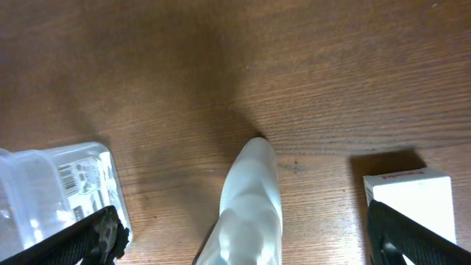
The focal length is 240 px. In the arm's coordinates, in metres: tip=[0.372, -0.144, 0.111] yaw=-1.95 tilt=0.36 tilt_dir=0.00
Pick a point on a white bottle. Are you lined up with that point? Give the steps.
White bottle: at (241, 214)
Going straight down, the gripper lands at: (235, 211)
Gap right in the picture ≈ 0.003 m
Gap up in the picture ≈ 0.000 m
Picture right, in the arm's axes = (cos(yaw), sin(yaw)) = (cos(-1.95), sin(-1.95)) = (-0.370, -0.929)
Picture up, in the arm's axes = (-sin(yaw), cos(yaw)) = (0.929, -0.370)
Move = gap right × picture right + gap up × picture up = 0.003 × (-0.370, -0.929) + 0.000 × (0.929, -0.370) = (-0.001, -0.003) m
New position = tip + move = (0.372, -0.144) + (-0.001, -0.003) = (0.371, -0.147) m
Length of the move = √((-0.001)² + (-0.003)²) = 0.003 m
Lined up (within 0.02 m)? 0.003 < 0.02, so yes
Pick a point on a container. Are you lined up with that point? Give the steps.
Container: at (59, 183)
Going straight down, the gripper lands at: (235, 211)
Gap right in the picture ≈ -0.129 m
Gap up in the picture ≈ -0.008 m (as if seen from straight overhead; perspective puts the point's pixel above the landing spot)
Picture right, in the arm's axes = (cos(yaw), sin(yaw)) = (cos(-1.95), sin(-1.95)) = (-0.370, -0.929)
Picture up, in the arm's axes = (-sin(yaw), cos(yaw)) = (0.929, -0.370)
Move = gap right × picture right + gap up × picture up = -0.129 × (-0.370, -0.929) + (-0.008) × (0.929, -0.370) = (0.040, 0.123) m
New position = tip + move = (0.372, -0.144) + (0.040, 0.123) = (0.412, -0.021) m
Length of the move = √(0.040² + 0.123²) = 0.129 m
Lined up (within 0.02 m)? 0.129 ≥ 0.02, so no
